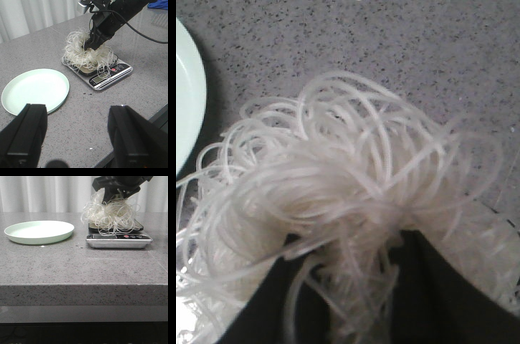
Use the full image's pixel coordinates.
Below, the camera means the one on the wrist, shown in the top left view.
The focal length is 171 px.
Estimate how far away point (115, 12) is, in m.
0.40
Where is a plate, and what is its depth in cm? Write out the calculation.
Pixel: (34, 91)
Edge pixels: (2, 93), (68, 90)
Apparent size = √((68 - 2)² + (93 - 90)²) = 66 px
Physical size ≈ 18.3 cm
Distance from the camera = focal length · physical size / apparent size = 171 · 18.3 / 66 = 47.4 cm
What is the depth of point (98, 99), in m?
0.45
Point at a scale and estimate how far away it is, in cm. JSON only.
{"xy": [109, 75], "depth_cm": 49.3}
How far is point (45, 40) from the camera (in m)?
0.74
